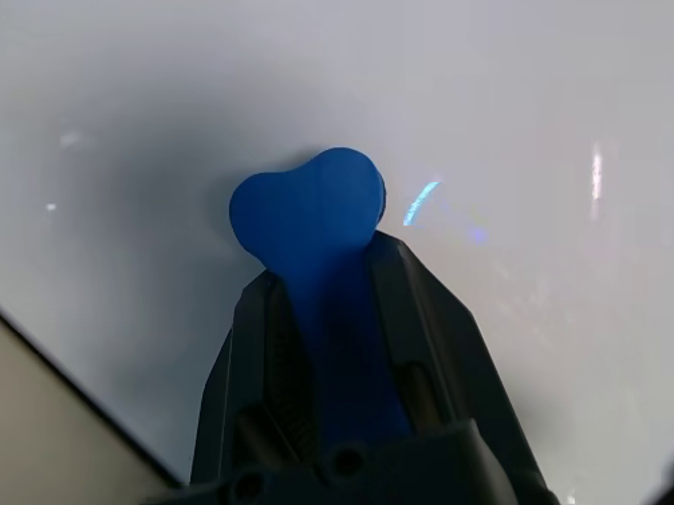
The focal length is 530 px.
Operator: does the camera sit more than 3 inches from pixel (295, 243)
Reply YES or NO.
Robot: YES
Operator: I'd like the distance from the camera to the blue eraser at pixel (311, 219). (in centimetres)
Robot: approximately 11.8 centimetres
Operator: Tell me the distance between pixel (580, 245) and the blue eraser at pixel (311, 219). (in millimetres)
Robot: approximately 79 millimetres
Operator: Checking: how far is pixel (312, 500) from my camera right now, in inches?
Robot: approximately 2.5 inches
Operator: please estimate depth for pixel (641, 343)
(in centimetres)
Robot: approximately 15.9 centimetres
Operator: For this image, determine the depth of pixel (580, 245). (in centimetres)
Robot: approximately 14.9 centimetres
